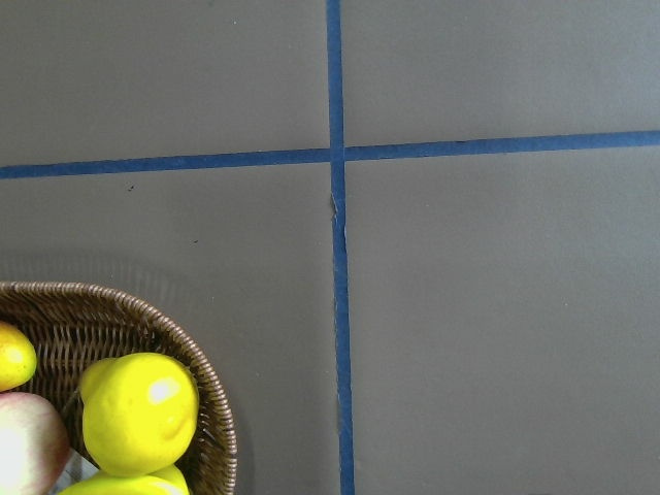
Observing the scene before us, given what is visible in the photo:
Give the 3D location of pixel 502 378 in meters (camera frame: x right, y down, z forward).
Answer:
(0.123, 0.095, 0.342)

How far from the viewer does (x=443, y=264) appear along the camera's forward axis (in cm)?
34.3

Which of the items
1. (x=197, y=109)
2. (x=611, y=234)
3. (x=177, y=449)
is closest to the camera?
(x=177, y=449)

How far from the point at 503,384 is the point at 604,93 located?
215 mm

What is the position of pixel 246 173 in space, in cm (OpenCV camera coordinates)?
(-6.3, -5.4, 35.5)

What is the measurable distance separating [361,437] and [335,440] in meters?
0.02

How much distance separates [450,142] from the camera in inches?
13.37

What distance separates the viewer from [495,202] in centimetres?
33.7

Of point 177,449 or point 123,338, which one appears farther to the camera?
point 123,338

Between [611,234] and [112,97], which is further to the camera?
[112,97]

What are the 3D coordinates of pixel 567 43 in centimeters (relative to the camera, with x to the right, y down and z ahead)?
(16.3, -14.0, 32.9)

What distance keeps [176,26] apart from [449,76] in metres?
0.20

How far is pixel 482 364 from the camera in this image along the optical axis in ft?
1.12

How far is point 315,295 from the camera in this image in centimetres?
35.3

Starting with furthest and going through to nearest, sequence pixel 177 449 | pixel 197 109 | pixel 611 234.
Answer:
pixel 197 109 > pixel 611 234 > pixel 177 449

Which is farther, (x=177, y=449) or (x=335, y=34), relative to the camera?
(x=335, y=34)

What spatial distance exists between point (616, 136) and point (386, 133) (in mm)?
158

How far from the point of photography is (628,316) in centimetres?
33.1

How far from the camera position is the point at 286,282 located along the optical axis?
1.165 feet

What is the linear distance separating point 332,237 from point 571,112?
0.19m

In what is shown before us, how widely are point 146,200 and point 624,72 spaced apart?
0.35 m

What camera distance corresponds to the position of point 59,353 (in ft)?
1.19

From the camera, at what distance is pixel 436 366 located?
1.136ft
